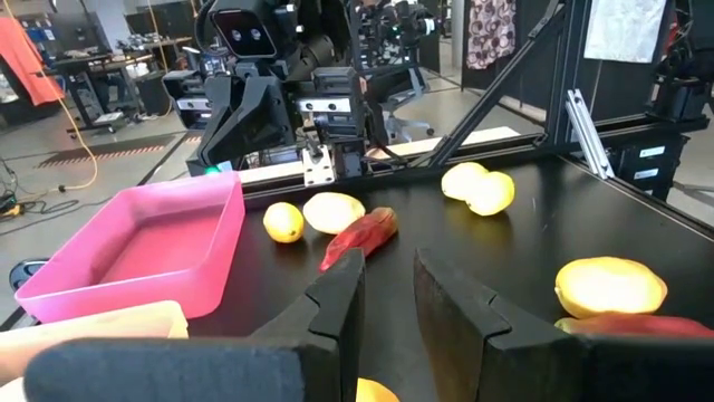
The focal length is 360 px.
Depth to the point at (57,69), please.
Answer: 4.347 meters
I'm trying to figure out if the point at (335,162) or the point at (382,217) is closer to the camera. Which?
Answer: The point at (382,217)
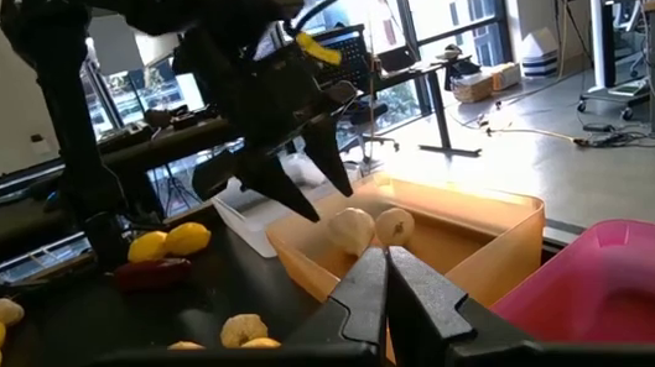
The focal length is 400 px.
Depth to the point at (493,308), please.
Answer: 0.247 meters
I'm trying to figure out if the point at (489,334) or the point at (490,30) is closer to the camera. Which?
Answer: The point at (489,334)
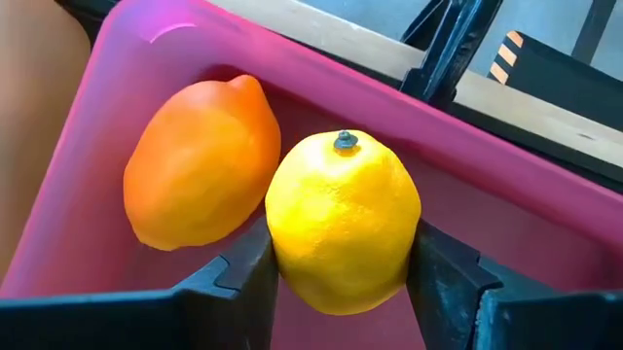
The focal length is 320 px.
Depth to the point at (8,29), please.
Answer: 0.110 meters
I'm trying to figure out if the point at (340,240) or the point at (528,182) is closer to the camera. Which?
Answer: The point at (340,240)
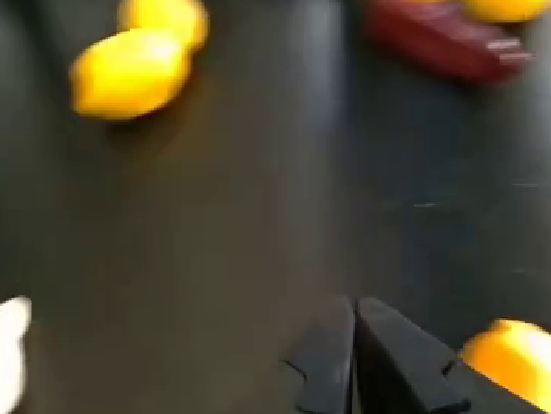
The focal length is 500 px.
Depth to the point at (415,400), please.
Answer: 0.062 meters
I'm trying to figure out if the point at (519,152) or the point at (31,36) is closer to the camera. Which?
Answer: The point at (519,152)
